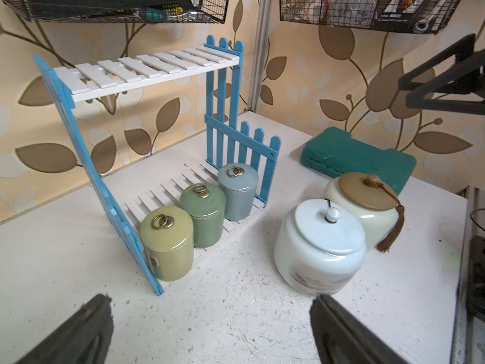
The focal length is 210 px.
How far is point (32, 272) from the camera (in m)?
0.37
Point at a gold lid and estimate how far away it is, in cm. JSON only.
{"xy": [356, 184], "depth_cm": 38.7}
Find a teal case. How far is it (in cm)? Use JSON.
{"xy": [333, 154], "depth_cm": 56.2}
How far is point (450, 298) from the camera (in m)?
0.35
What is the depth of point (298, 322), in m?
0.32
